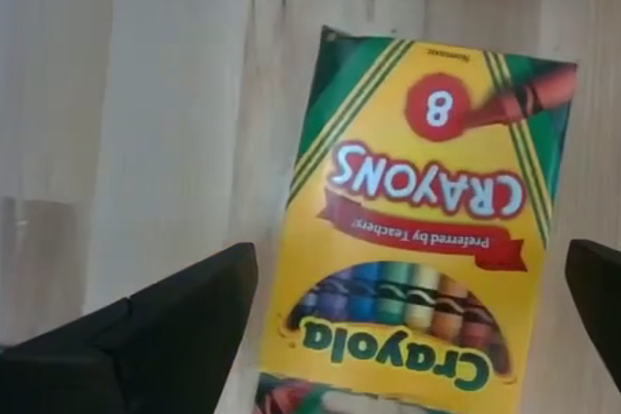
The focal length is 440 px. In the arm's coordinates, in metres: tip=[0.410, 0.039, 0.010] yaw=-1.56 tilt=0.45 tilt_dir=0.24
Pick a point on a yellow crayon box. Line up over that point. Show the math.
Yellow crayon box: pixel (416, 234)
Going straight down, the gripper lands at: (418, 258)
Gap right in the image: about -0.001 m
Gap up in the image: about 0.006 m
Image right, in the arm's axes = (cos(yaw), sin(yaw)) = (cos(-1.56), sin(-1.56)) = (0.011, -1.000)
Image up, in the arm's axes = (-sin(yaw), cos(yaw)) = (1.000, 0.011)
Move = gap right * image right + gap up * image up = -0.001 * (0.011, -1.000) + 0.006 * (1.000, 0.011) = (0.006, 0.001) m
New position = tip + move = (0.410, 0.039) + (0.006, 0.001) = (0.416, 0.040) m
Distance to move = sqrt(0.006^2 + 0.001^2) = 0.006 m
Already lined up (within 0.02 m)? 0.006 < 0.02, so yes
